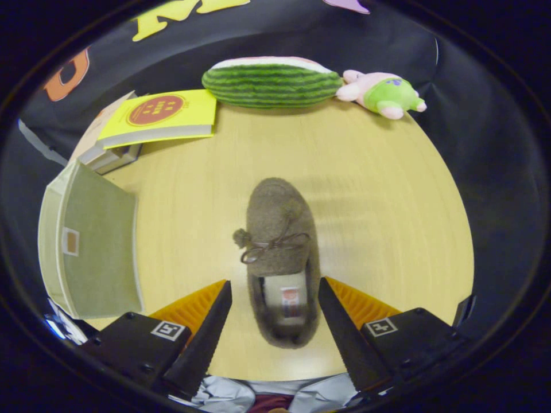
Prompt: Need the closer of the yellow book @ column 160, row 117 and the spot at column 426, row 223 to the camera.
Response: spot at column 426, row 223

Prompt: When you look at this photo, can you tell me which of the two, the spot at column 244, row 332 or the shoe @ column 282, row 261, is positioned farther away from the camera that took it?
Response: spot at column 244, row 332

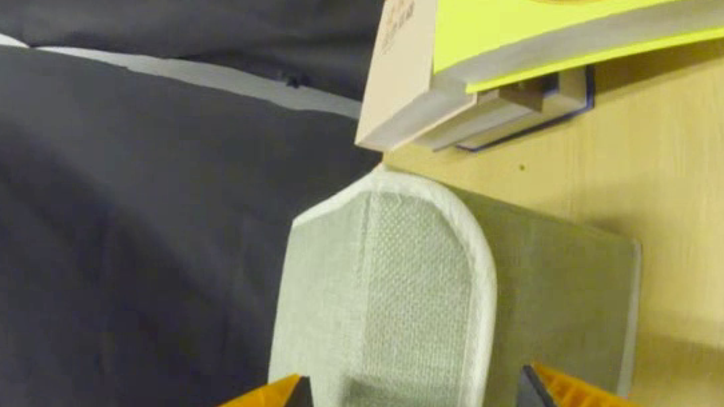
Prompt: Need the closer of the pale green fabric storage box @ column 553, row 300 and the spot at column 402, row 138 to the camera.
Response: pale green fabric storage box @ column 553, row 300

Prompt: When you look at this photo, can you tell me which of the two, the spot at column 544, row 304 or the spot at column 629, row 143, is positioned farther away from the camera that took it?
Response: spot at column 629, row 143

